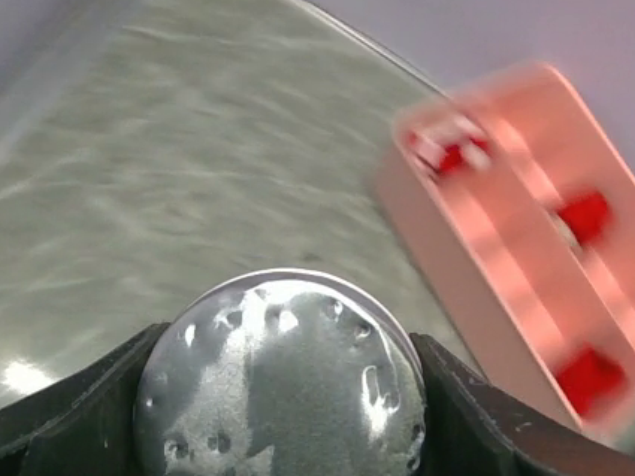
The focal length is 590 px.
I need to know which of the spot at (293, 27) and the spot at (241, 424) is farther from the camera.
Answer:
The spot at (293, 27).
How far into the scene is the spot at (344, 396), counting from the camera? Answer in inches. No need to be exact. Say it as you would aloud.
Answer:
Four inches.
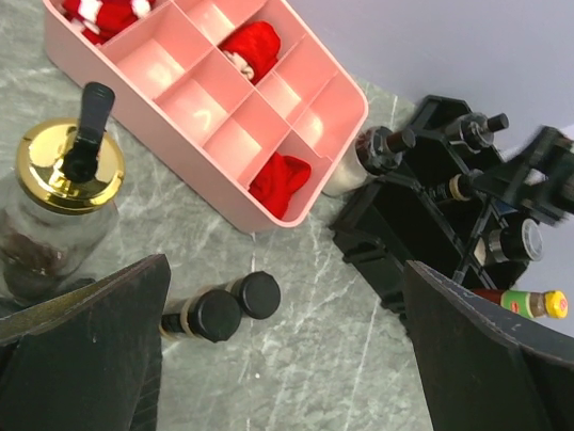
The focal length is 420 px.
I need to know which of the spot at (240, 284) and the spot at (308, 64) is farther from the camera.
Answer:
The spot at (308, 64).
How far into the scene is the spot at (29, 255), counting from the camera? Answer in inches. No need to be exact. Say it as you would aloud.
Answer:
Eight inches.
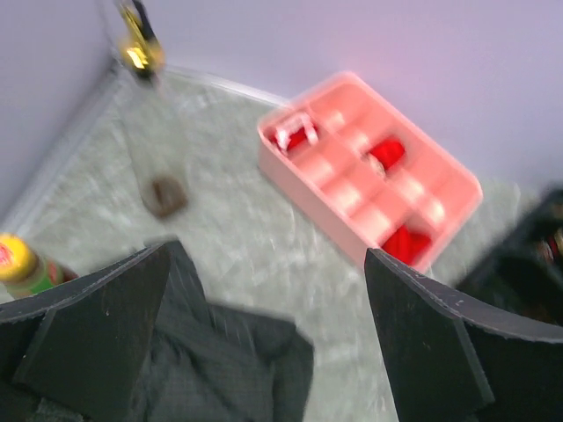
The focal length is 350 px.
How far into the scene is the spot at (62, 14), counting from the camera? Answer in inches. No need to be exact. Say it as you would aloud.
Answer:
Nineteen inches.
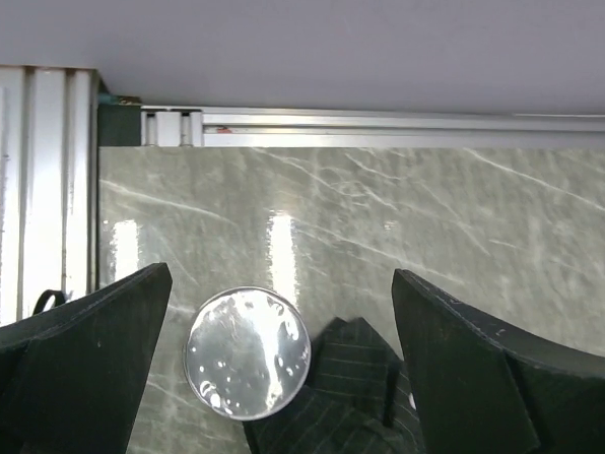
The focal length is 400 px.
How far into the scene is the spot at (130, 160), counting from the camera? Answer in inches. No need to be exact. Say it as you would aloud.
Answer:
Thirteen inches.
